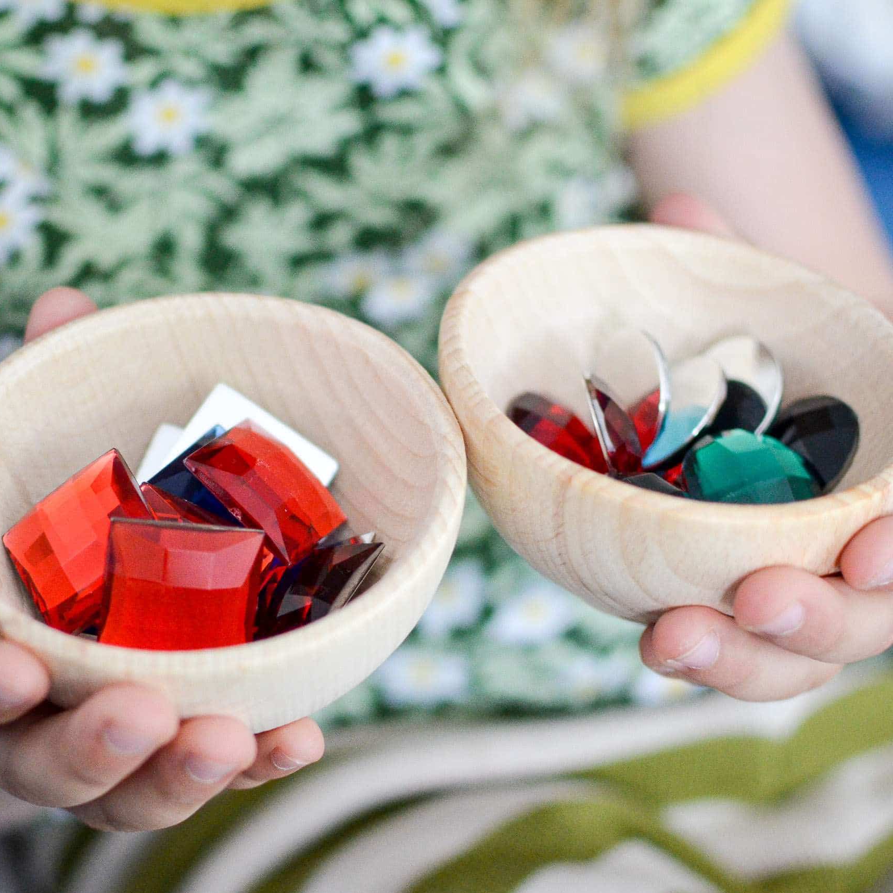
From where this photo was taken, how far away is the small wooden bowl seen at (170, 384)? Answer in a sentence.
The depth of the small wooden bowl seen at (170, 384) is 26.8 cm.

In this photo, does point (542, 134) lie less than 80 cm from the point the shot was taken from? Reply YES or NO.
YES

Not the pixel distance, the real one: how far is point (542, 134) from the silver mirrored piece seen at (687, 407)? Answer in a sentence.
distance from point (542, 134) to the silver mirrored piece seen at (687, 407) is roughly 11.6 cm

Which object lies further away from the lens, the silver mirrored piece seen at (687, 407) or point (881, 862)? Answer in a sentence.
Of the silver mirrored piece seen at (687, 407) and point (881, 862), the more remote from the camera is point (881, 862).

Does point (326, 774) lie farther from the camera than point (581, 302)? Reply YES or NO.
YES

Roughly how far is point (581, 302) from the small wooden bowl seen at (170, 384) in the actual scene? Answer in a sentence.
Taking depth into account, point (581, 302) and the small wooden bowl seen at (170, 384) are 7.9 cm apart.

